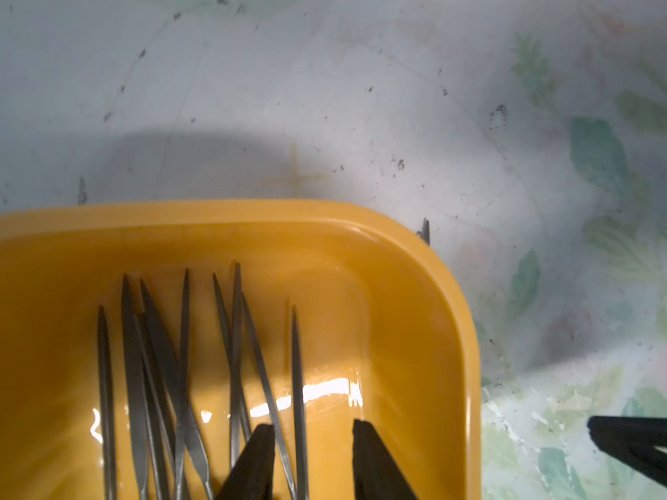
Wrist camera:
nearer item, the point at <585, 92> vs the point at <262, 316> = the point at <262, 316>
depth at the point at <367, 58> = 5.8 inches
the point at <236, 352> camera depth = 5.1 inches
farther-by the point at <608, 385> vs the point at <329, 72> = 1.5 inches
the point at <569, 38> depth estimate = 6.7 inches
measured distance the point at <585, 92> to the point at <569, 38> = 1.1 inches
